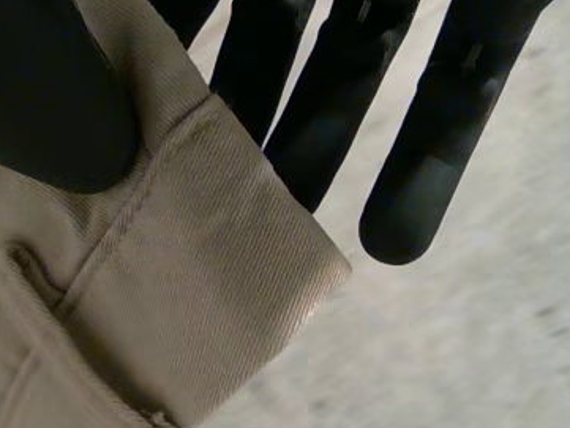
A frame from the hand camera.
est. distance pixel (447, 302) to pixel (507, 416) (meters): 0.127
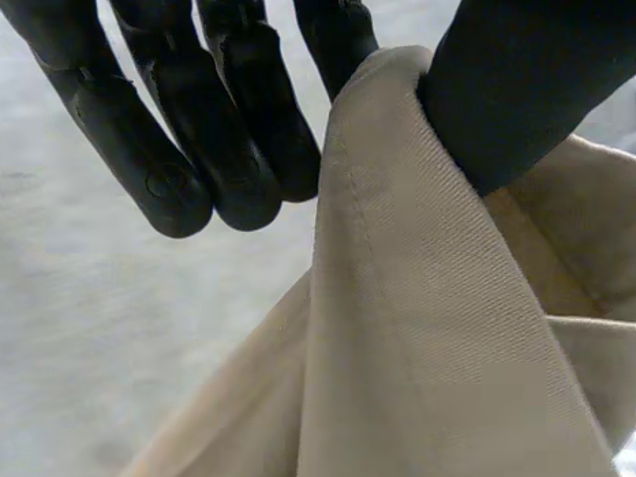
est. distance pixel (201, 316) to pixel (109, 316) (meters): 0.111
